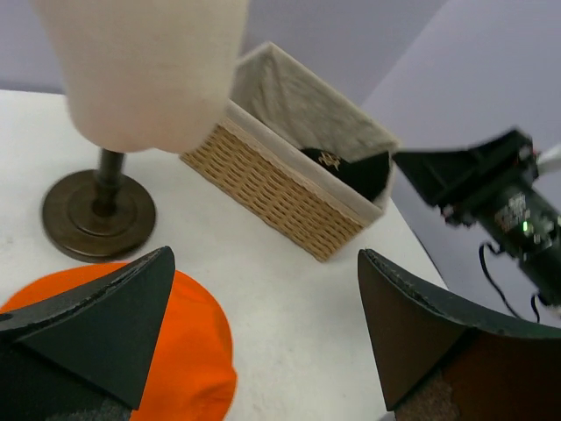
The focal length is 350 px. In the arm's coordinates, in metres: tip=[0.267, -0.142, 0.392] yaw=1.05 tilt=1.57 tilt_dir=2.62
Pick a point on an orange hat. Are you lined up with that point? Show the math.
Orange hat: at (191, 376)
Spot straight below the gripper: (185, 342)
Offset right in the image ≈ 0.009 m
Offset up in the image ≈ -0.020 m
Image right, in the arm's axes = (cos(yaw), sin(yaw)) = (cos(1.05), sin(1.05)) = (0.498, 0.867)
Image up, in the arm's axes = (-sin(yaw), cos(yaw)) = (-0.867, 0.498)
Move = offset right × image right + offset up × image up = 0.009 × (0.498, 0.867) + (-0.020) × (-0.867, 0.498) = (0.022, -0.002) m
New position = tip + move = (0.267, -0.142) + (0.022, -0.002) = (0.289, -0.144) m
Distance to move = √(0.022² + (-0.002)²) = 0.022 m
Lined up (within 0.02 m)? 0.022 ≥ 0.02, so no
